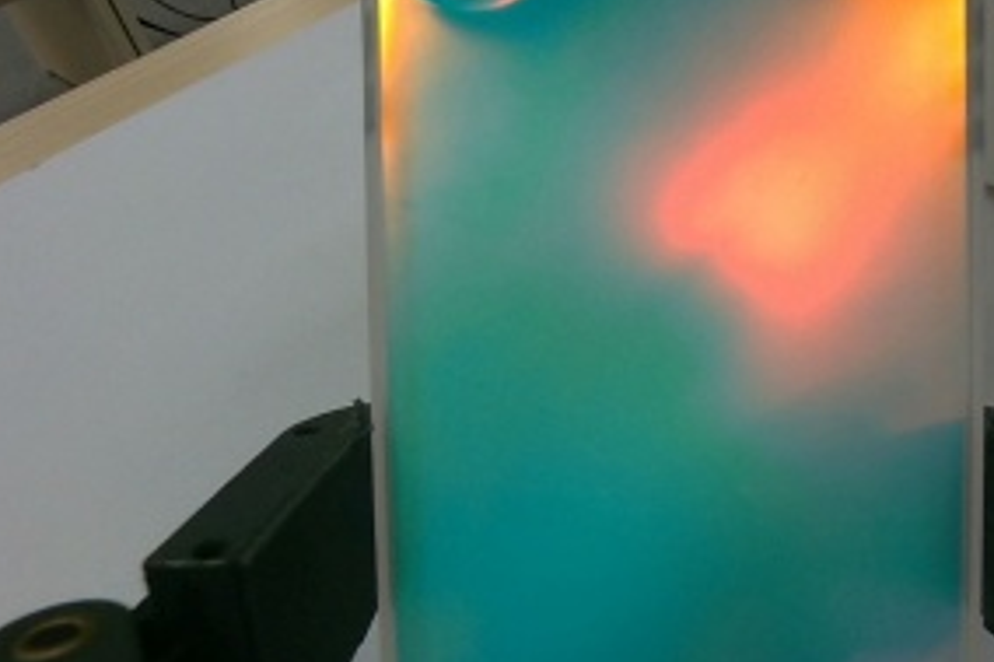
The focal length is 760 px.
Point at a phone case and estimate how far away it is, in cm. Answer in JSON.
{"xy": [673, 187], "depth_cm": 8.3}
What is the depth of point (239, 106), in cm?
33.6
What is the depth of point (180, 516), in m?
0.205
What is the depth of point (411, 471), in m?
0.082
